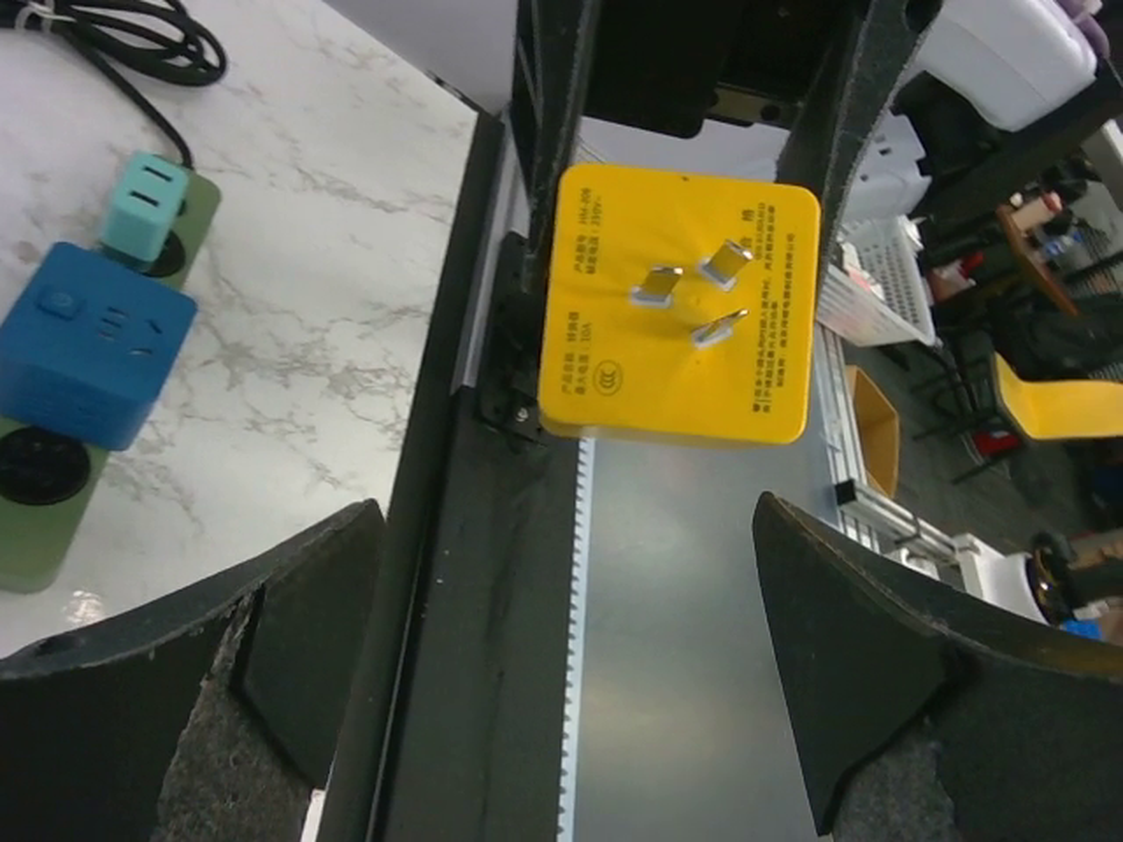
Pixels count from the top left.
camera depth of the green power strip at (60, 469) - 30.5cm.
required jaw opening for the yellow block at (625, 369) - 5.9cm.
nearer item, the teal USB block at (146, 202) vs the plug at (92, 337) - The plug.
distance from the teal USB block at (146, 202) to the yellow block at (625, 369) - 30.1cm.
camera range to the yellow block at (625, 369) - 15.0cm.
